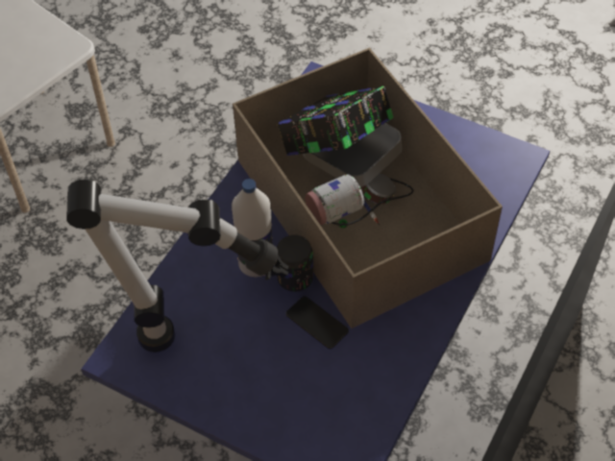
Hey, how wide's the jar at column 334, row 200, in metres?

about 0.08 metres

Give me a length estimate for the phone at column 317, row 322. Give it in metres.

about 0.15 metres

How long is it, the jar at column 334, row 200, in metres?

about 0.13 metres

